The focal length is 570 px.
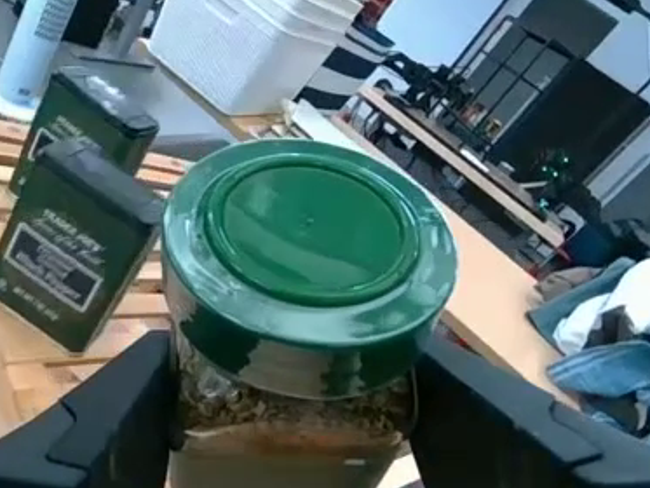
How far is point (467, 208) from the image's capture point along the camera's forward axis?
3171 mm

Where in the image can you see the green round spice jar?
[305,279]

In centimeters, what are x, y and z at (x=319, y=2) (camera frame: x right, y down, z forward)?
(-1.4, -49.2, 117.7)

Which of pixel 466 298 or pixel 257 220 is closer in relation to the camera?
pixel 257 220

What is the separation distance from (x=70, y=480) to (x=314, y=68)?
1426mm

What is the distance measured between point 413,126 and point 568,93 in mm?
860

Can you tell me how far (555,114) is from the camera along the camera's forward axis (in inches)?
127.65

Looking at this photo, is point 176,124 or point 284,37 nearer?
point 284,37

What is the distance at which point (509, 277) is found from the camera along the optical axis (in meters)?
1.618

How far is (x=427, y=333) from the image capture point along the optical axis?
83mm

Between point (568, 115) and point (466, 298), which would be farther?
point (568, 115)

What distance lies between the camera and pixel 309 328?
75 mm

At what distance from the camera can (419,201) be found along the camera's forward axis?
0.307ft

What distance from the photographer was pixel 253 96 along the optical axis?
1253 millimetres

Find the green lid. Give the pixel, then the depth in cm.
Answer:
[311,236], 8.5 cm

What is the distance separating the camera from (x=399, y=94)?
10.949ft

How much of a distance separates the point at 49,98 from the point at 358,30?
1.325m

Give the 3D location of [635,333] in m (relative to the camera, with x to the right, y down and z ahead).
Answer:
(0.589, 0.174, 1.179)
